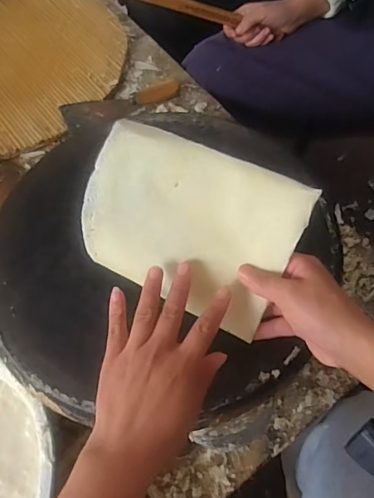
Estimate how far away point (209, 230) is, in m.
0.409
